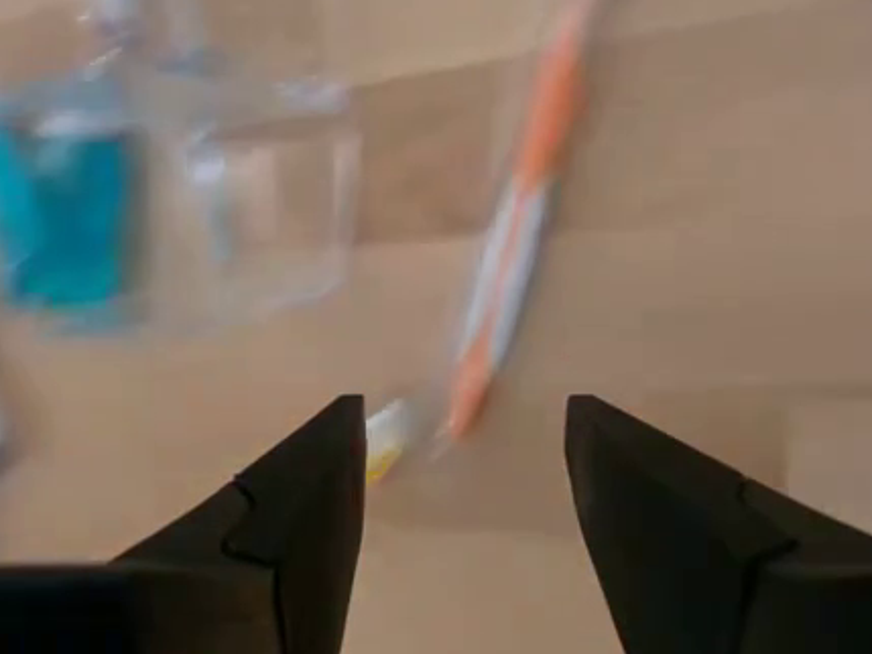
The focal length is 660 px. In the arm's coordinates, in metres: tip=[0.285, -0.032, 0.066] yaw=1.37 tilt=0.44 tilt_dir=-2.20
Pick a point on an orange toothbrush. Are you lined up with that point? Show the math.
Orange toothbrush: pixel (507, 256)
Spot straight below the gripper: (565, 330)
Error right in the picture ≈ -0.017 m
Error up in the picture ≈ 0.020 m
Picture right, in the arm's axes = (cos(yaw), sin(yaw)) = (cos(1.37), sin(1.37)) = (0.199, 0.980)
Picture up, in the arm's axes = (-sin(yaw), cos(yaw)) = (-0.980, 0.199)
Move = error right × picture right + error up × picture up = -0.017 × (0.199, 0.980) + 0.020 × (-0.980, 0.199) = (-0.023, -0.013) m
Goal = tip + move = (0.285, -0.032) + (-0.023, -0.013) = (0.262, -0.045) m
Length of the move = √((-0.023)² + (-0.013)²) = 0.026 m
Lined up (within 0.02 m)? 0.026 ≥ 0.02, so no
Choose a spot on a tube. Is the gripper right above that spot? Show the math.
Tube: pixel (521, 208)
Spot straight below the gripper: (565, 330)
Error right in the picture ≈ -0.013 m
Error up in the picture ≈ 0.033 m
Picture right, in the arm's axes = (cos(yaw), sin(yaw)) = (cos(1.37), sin(1.37)) = (0.199, 0.980)
Picture up, in the arm's axes = (-sin(yaw), cos(yaw)) = (-0.980, 0.199)
Move = error right × picture right + error up × picture up = -0.013 × (0.199, 0.980) + 0.033 × (-0.980, 0.199) = (-0.035, -0.006) m
Goal = tip + move = (0.285, -0.032) + (-0.035, -0.006) = (0.250, -0.038) m
Length of the move = √((-0.035)² + (-0.006)²) = 0.036 m
Lined up (within 0.02 m)? 0.036 ≥ 0.02, so no
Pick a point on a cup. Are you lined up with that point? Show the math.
Cup: pixel (242, 193)
Spot straight below the gripper: (565, 330)
Error right in the picture ≈ -0.104 m
Error up in the picture ≈ 0.036 m
Picture right, in the arm's axes = (cos(yaw), sin(yaw)) = (cos(1.37), sin(1.37)) = (0.199, 0.980)
Picture up, in the arm's axes = (-sin(yaw), cos(yaw)) = (-0.980, 0.199)
Move = error right × picture right + error up × picture up = -0.104 × (0.199, 0.980) + 0.036 × (-0.980, 0.199) = (-0.056, -0.095) m
Goal = tip + move = (0.285, -0.032) + (-0.056, -0.095) = (0.229, -0.127) m
Length of the move = √((-0.056)² + (-0.095)²) = 0.110 m
Lined up (within 0.02 m)? 0.110 ≥ 0.02, so no
